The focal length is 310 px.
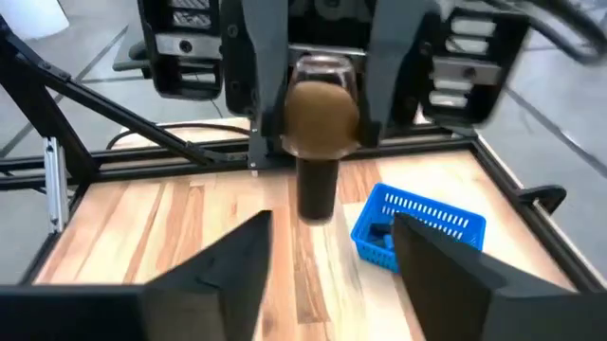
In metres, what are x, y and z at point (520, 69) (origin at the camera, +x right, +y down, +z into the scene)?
(1.882, -0.890, 2.657)

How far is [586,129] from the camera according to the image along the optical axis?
2.02 metres

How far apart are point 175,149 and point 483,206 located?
0.52 meters

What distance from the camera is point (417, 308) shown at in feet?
0.28

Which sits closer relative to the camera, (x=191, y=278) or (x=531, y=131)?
(x=191, y=278)

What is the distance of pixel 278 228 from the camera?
0.47 meters

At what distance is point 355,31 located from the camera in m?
0.15

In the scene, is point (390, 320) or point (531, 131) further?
point (531, 131)

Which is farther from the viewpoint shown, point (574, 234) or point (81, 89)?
point (574, 234)

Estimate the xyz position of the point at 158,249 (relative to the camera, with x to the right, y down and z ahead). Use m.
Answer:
(-0.217, 0.116, 0.453)

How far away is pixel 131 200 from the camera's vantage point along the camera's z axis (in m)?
0.53

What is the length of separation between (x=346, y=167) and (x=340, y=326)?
281 mm

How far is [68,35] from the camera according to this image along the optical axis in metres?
3.39

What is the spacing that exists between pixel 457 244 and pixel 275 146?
1.665 feet

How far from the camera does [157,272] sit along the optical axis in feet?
1.40

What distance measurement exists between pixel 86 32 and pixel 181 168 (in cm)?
398.2

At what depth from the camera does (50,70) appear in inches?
16.66
